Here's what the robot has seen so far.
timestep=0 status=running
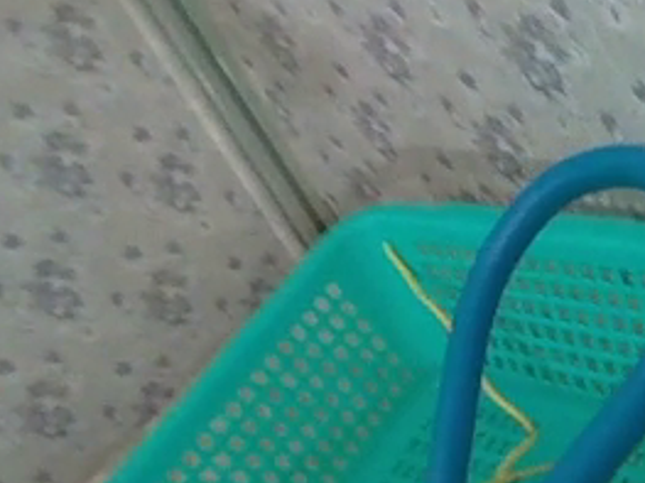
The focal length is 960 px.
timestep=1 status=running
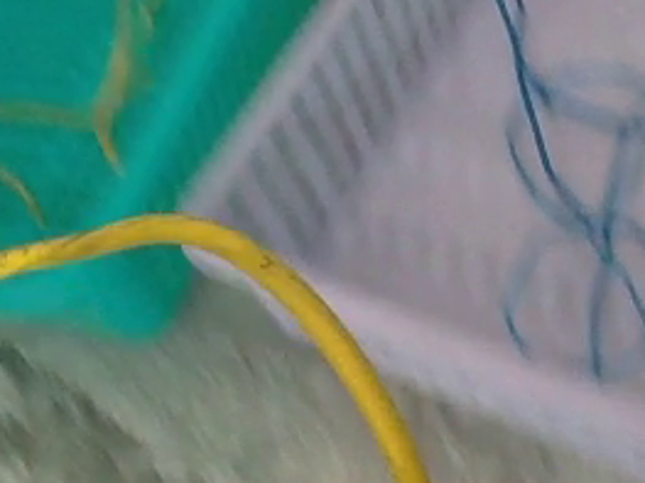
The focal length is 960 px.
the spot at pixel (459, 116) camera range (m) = 0.412
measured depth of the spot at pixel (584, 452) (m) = 0.318
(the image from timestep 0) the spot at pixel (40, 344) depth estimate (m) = 0.689
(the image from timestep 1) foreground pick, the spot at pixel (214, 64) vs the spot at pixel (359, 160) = spot at pixel (214, 64)
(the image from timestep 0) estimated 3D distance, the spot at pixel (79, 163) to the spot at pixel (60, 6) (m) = 0.106
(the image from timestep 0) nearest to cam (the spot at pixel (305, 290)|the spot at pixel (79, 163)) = spot at pixel (305, 290)
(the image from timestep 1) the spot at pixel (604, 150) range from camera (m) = 0.383
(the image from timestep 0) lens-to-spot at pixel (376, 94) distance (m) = 0.593
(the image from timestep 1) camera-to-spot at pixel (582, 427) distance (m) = 0.249
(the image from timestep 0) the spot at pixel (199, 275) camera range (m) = 0.752
